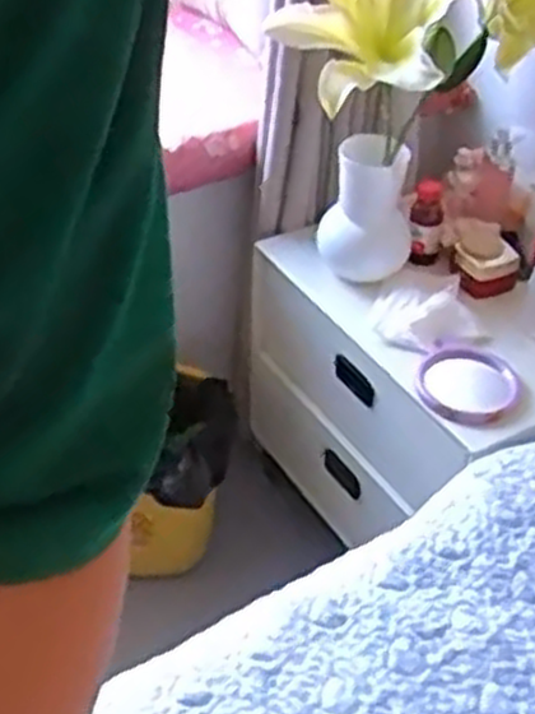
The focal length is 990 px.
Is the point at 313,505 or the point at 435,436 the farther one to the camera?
the point at 313,505

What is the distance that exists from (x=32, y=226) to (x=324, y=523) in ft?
3.836

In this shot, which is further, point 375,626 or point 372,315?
point 372,315

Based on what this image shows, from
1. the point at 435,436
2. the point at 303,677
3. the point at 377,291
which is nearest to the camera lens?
the point at 303,677

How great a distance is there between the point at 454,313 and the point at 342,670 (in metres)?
0.476

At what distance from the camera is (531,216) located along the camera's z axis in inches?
48.39

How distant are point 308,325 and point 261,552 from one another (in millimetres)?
357

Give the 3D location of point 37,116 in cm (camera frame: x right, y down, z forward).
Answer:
(-5.1, -5.3, 21.9)

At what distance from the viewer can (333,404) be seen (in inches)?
48.42

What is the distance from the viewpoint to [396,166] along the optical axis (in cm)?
110.2

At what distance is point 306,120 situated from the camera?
119.9cm

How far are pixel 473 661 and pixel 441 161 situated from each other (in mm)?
832

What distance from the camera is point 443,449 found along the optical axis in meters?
1.044

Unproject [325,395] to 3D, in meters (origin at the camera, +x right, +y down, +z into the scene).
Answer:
(0.073, 0.048, 1.240)

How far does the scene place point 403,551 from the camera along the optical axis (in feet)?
2.815

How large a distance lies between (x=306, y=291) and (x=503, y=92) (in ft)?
1.330

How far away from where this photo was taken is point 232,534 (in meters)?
1.413

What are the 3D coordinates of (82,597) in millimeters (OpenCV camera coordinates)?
(-59, 77, 326)

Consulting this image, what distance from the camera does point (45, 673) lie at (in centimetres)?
31.7

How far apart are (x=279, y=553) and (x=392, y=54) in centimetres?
74.5

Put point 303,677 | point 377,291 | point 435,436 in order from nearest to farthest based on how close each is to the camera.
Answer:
point 303,677 < point 435,436 < point 377,291

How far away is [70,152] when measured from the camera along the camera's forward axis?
225 millimetres
